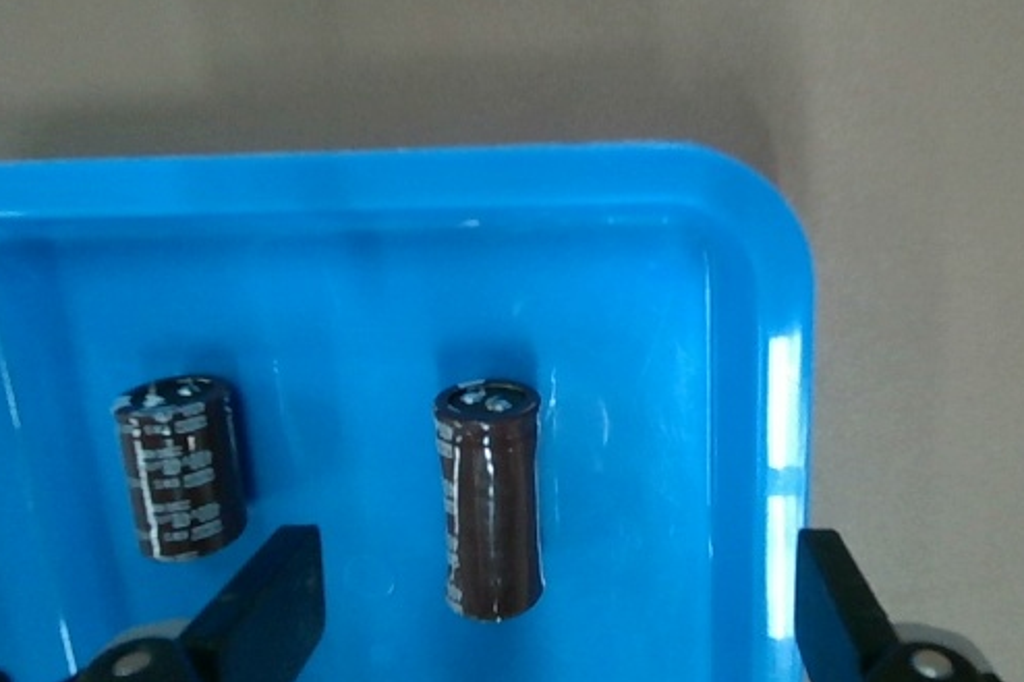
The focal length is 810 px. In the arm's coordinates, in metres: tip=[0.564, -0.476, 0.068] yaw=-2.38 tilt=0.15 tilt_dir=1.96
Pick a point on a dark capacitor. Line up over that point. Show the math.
Dark capacitor: at (490, 498)
Going straight down, the gripper lands at: (588, 421)
Offset right in the picture ≈ -0.023 m
Offset up in the picture ≈ -0.007 m
Picture right, in the arm's axes = (cos(yaw), sin(yaw)) = (cos(-2.38), sin(-2.38)) = (-0.724, -0.690)
Picture up, in the arm's axes = (-sin(yaw), cos(yaw)) = (0.690, -0.724)
Move = offset right × picture right + offset up × picture up = -0.023 × (-0.724, -0.690) + (-0.007) × (0.690, -0.724) = (0.012, 0.021) m
Target = tip + move = (0.564, -0.476) + (0.012, 0.021) = (0.576, -0.455) m
Length of the move = √(0.012² + 0.021²) = 0.024 m
Lined up to begin with (within 0.02 m)? 0.024 ≥ 0.02, so no
